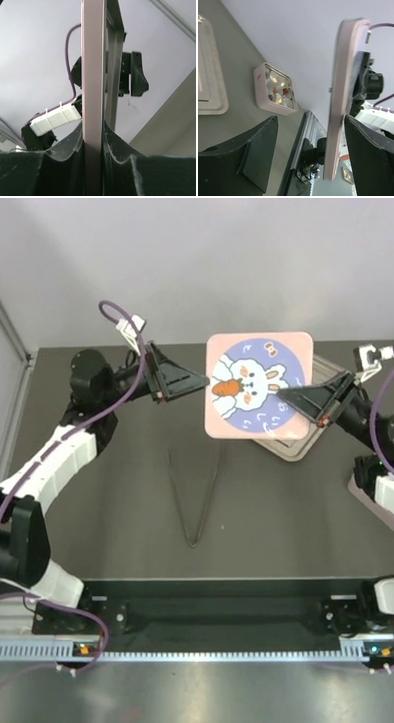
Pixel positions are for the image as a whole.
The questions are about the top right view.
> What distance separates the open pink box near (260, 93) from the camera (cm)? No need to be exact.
60 cm.
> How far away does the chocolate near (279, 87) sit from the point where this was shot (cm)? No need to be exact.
72 cm.
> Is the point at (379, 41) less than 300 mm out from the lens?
Nope.
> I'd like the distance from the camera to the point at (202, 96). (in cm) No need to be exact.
44 cm.
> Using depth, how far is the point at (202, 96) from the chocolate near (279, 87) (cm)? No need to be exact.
33 cm.
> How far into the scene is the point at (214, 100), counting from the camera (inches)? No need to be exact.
18 in.
